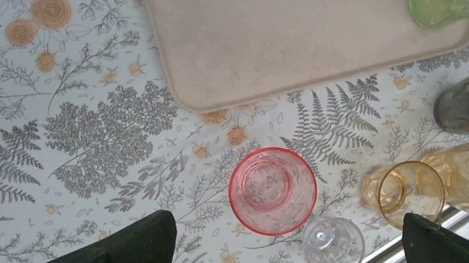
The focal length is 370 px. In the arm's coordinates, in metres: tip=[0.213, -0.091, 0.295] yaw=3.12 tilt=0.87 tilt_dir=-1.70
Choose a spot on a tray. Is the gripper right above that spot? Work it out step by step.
Tray: pixel (255, 22)
Going straight down, the gripper lands at: (257, 187)
Error right in the image ≈ -0.004 m
Error up in the image ≈ 0.192 m
Image right, in the arm's axes = (cos(yaw), sin(yaw)) = (cos(3.12), sin(3.12)) = (-1.000, 0.022)
Image up, in the arm's axes = (-sin(yaw), cos(yaw)) = (-0.022, -1.000)
Move = error right × image right + error up × image up = -0.004 × (-1.000, 0.022) + 0.192 × (-0.022, -1.000) = (0.000, -0.192) m
Target = tip + move = (0.213, -0.091) + (0.000, -0.192) = (0.213, -0.283) m
Length of the move = √(0.000² + (-0.192)²) = 0.192 m
Lined up (within 0.02 m)? 0.192 ≥ 0.02, so no
